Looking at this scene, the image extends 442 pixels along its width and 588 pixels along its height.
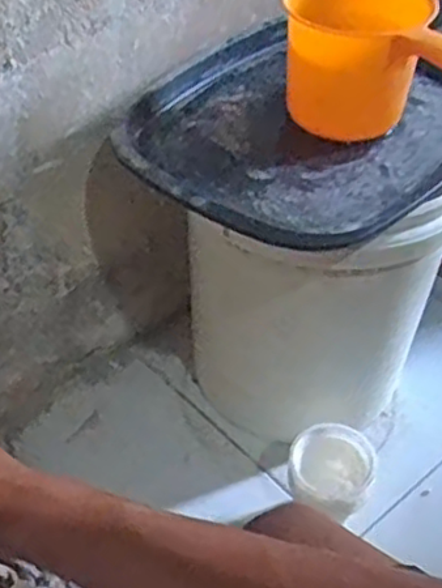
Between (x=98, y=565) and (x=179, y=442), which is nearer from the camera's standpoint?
(x=98, y=565)

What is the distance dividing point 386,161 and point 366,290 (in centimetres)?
13.1

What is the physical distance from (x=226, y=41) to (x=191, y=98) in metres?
0.090

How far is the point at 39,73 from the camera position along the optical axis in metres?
0.738

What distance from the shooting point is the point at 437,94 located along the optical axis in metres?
0.852

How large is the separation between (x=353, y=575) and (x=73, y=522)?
0.409 feet

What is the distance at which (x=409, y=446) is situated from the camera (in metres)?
0.986

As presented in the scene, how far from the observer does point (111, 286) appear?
0.967 m

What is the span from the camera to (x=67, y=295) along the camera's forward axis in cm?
91.3

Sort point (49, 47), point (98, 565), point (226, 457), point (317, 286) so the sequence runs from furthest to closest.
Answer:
point (226, 457) → point (317, 286) → point (49, 47) → point (98, 565)

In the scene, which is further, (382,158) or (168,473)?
(168,473)

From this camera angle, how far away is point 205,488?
3.096 ft

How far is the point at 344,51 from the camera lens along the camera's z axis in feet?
2.426

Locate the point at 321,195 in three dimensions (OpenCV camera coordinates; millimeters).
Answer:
(89, -88, 720)

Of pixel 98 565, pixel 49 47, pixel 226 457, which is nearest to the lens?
pixel 98 565

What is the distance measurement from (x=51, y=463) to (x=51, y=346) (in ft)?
0.453

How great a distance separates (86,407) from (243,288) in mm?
284

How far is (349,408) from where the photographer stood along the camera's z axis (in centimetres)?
94.9

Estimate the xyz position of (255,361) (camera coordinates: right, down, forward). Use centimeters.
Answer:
(3.9, 7.7, 91.7)

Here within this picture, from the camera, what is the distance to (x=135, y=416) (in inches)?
39.16

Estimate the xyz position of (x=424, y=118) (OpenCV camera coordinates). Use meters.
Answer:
(0.209, -0.180, 0.833)

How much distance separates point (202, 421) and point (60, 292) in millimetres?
237

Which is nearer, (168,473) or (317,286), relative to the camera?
(317,286)
